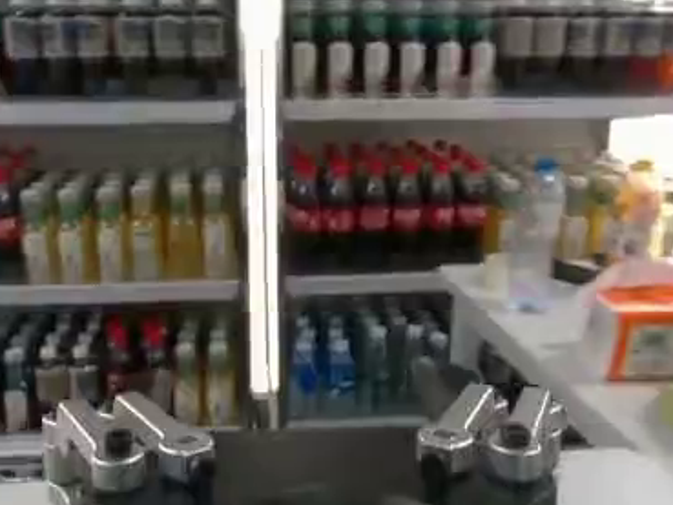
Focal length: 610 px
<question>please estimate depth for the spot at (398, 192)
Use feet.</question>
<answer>4.1 feet.</answer>
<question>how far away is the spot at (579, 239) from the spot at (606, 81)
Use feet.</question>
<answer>1.1 feet.</answer>
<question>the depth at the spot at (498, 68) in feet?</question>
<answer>4.2 feet.</answer>
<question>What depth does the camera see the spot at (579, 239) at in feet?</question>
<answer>4.4 feet.</answer>
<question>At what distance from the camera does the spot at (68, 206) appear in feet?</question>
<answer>3.8 feet.</answer>
